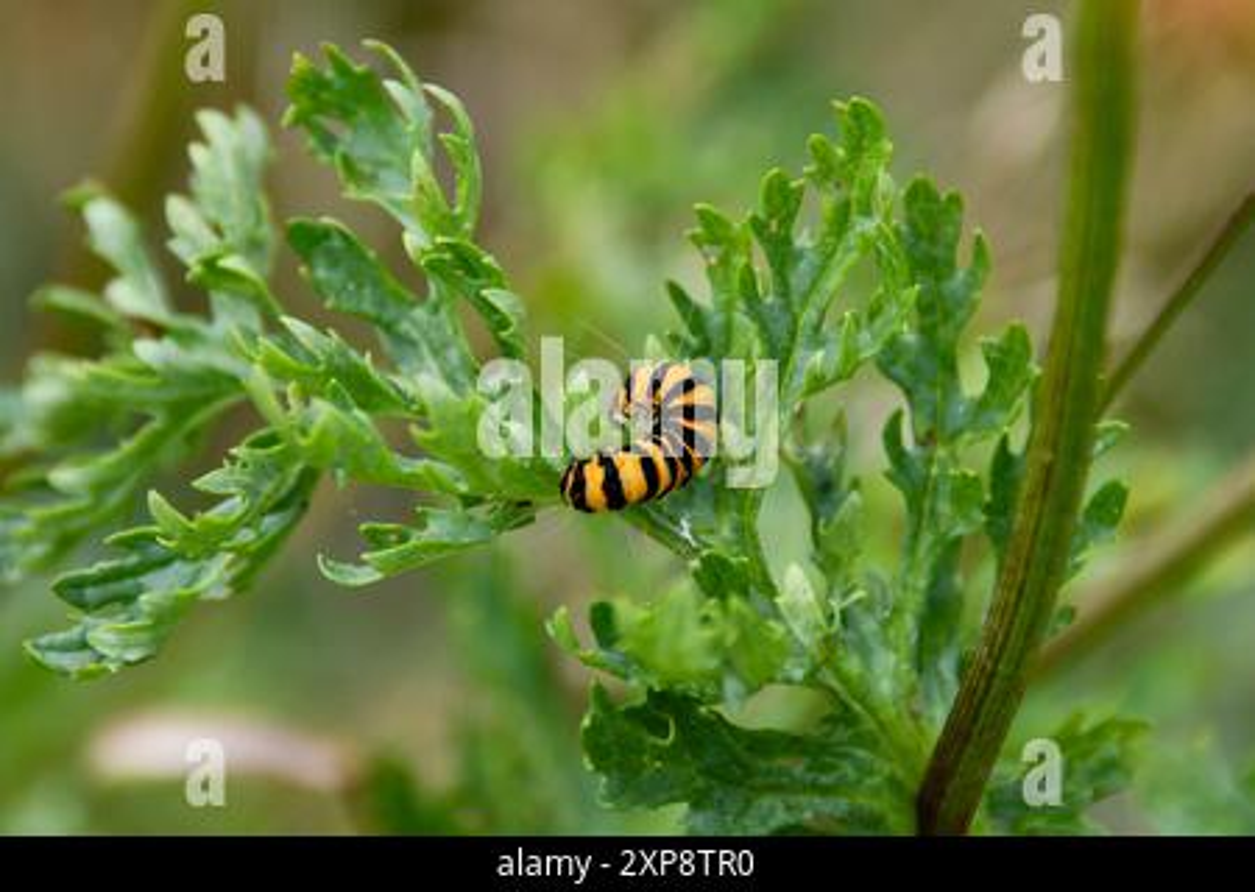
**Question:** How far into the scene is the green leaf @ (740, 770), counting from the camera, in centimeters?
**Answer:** Roughly 26.5 centimeters.

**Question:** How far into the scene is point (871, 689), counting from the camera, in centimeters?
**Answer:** Roughly 26.4 centimeters.

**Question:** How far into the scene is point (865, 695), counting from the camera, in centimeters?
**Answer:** Roughly 26.4 centimeters.

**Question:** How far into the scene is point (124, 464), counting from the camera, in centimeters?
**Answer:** Roughly 30.1 centimeters.

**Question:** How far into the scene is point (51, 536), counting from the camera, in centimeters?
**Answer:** Roughly 30.3 centimeters.

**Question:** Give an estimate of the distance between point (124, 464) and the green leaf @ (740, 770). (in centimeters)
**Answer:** approx 7.5 centimeters

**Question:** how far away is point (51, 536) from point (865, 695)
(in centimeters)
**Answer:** Roughly 8.9 centimeters.

